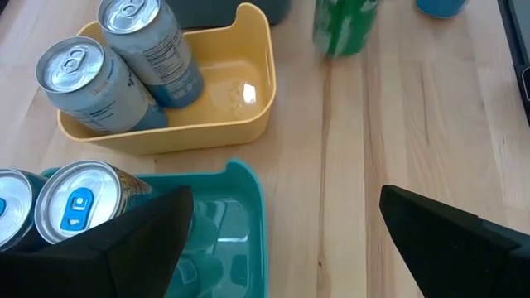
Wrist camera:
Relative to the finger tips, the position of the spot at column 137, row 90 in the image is higher.
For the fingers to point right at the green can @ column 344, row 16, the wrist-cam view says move up.
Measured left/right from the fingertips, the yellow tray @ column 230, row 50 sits 5.7 cm to the left.
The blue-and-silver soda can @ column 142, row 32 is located 19.8 cm from the end effector's fingertips.
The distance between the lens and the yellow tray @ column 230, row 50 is 33.4 cm.
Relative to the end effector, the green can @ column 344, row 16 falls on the right.
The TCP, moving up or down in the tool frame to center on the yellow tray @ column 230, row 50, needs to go 6.0 cm up.
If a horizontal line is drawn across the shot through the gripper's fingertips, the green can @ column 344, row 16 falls above it.
